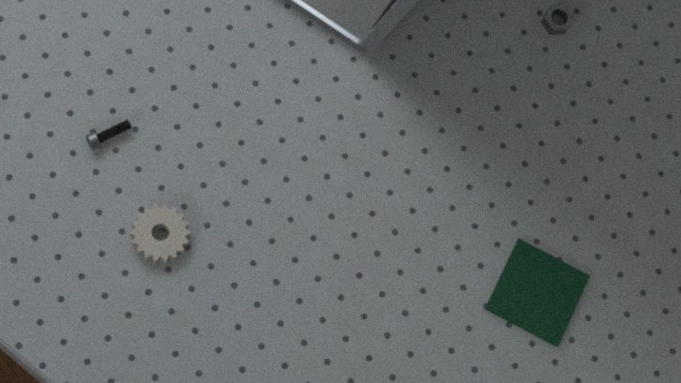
Operator: The bolt seen at [107, 134] — depth?
(a) 126.6cm
(b) 53.4cm
(c) 82.2cm
Robot: (c)
Operator: What depth would a depth sensor at the camera report for pixel [526, 251]?
(a) 57.6cm
(b) 84.4cm
Robot: (b)
Operator: the depth at the nut seen at [562, 14]?
(a) 652.7cm
(b) 335.8cm
(c) 172.7cm
(d) 88.8cm
Robot: (d)
Operator: what is distance between the gear seen at [165, 222] and the nut seen at [562, 14]
(a) 16.7cm
(b) 27.4cm
Robot: (b)
Operator: What's the depth to the gear seen at [165, 222]?
(a) 142.1cm
(b) 81.2cm
(c) 248.8cm
Robot: (b)
Operator: what depth is the tile seen at [537, 292] at
(a) 20.7cm
(b) 10.3cm
(c) 83.7cm
(d) 41.6cm
Robot: (c)
Operator: How far away from the viewer does pixel [186, 234] sit?
(a) 81.2cm
(b) 52.2cm
Robot: (a)
